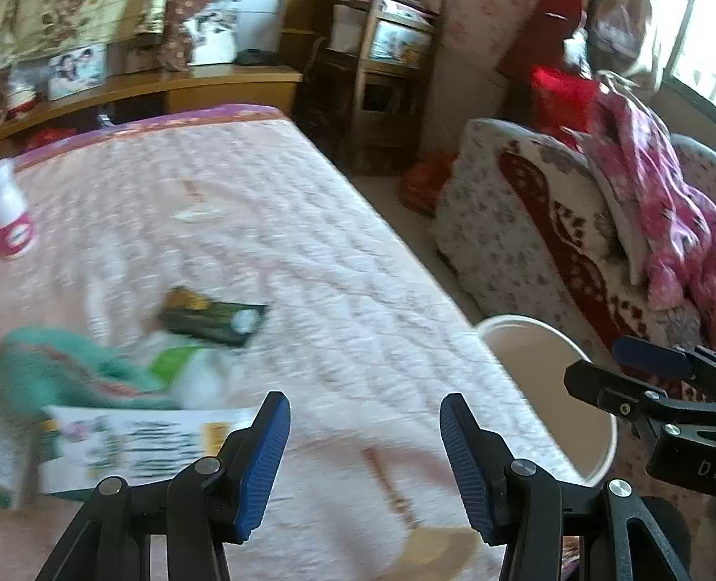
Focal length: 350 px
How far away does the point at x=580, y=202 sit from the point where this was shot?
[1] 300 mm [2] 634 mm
[2]

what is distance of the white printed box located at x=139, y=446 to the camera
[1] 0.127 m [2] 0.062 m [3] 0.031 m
[1]

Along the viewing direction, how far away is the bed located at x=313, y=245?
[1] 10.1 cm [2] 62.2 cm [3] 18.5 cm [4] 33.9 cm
[4]

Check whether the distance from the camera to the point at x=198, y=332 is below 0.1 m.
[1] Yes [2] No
[2]

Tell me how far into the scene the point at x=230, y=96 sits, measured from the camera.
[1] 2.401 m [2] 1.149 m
[2]

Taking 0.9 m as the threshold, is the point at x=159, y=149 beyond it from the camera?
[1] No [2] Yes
[1]

